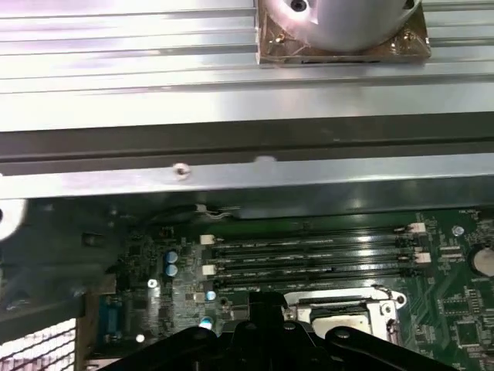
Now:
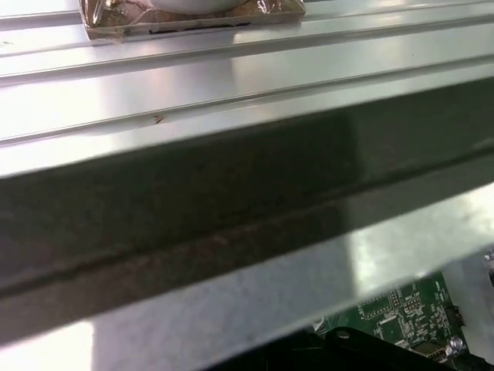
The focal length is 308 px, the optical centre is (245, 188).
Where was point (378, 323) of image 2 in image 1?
[455, 322]
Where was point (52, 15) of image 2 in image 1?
[238, 45]
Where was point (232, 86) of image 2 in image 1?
[357, 109]
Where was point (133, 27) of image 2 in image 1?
[291, 57]
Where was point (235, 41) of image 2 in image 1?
[366, 74]
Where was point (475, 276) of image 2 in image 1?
out of view
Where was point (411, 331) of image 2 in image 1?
[488, 339]
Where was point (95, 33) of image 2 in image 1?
[264, 60]
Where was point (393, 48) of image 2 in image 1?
out of view
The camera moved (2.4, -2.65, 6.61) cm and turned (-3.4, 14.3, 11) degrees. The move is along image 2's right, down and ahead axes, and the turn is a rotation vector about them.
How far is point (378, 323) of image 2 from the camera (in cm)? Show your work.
Same point in image 1: (455, 322)
Lens distortion: small
Corrected for the turn = (455, 322) rotated by (3.4, -14.3, -11) degrees = (371, 256)
Parallax in y = 256 − 323 = -67 px
Pixels from centre = 256 − 188 = 68 px
Depth = (focal length × move down − pixels from centre × move ahead) ÷ parallax = (308 × (-2.65) − 68 × 6.61) ÷ (-67) = (-816.2 − 449.48) ÷ (-67) = -1265.68 ÷ (-67) = 18.9 cm
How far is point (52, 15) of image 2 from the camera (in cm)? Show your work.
Same point in image 1: (238, 45)
Lens distortion: small
Corrected for the turn = (238, 45) rotated by (3.4, -14.3, -11) degrees = (126, 26)
Parallax in x = 126 − 52 = 74 px
Pixels from centre = 126 − 245 = -119 px
Depth = (focal length × move right − pixels from centre × move ahead) ÷ parallax = (308 × 2.4 − (-119) × 6.61) ÷ 74 = (739.2 − (-786.59)) ÷ 74 = 1525.79 ÷ 74 = 20.6 cm
